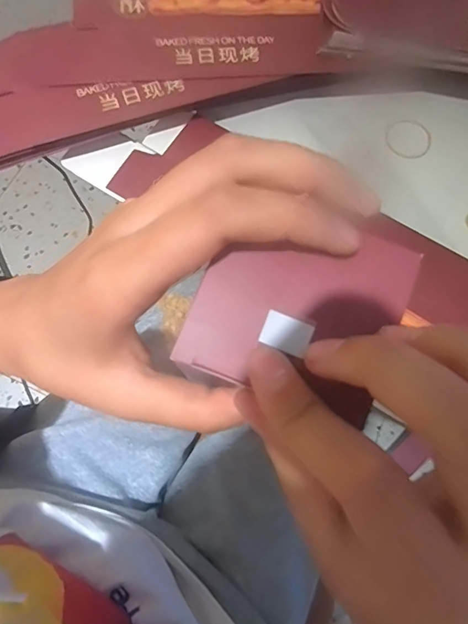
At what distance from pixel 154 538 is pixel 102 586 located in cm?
7.2

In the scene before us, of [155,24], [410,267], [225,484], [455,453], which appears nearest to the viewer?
[455,453]

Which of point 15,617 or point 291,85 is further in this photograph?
point 291,85

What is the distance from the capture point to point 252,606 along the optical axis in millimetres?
436

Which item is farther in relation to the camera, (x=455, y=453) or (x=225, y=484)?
(x=225, y=484)

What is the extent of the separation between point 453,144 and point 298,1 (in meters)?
0.213

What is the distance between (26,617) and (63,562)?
0.112 meters

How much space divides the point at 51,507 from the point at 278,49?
0.479 meters

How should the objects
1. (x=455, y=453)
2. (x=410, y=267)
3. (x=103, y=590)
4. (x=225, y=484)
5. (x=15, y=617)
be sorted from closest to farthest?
(x=455, y=453)
(x=410, y=267)
(x=15, y=617)
(x=103, y=590)
(x=225, y=484)

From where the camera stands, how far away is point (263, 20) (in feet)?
1.377

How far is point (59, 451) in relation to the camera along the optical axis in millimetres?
470

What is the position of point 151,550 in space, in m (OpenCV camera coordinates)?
(-0.078, 0.226, 0.404)

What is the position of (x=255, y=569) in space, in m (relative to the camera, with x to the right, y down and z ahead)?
(0.022, 0.268, 0.444)

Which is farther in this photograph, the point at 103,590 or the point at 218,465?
the point at 218,465

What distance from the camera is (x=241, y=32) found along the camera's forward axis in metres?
0.411

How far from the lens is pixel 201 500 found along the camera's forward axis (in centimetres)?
47.9

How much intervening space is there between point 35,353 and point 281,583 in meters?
0.420

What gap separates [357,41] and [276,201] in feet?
1.203

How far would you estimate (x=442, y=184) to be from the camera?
416 mm

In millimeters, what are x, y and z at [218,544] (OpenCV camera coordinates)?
(-16, 242, 444)

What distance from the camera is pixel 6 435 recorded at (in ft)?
1.562

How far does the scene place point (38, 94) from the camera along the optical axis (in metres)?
0.392

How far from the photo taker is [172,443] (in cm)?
51.3
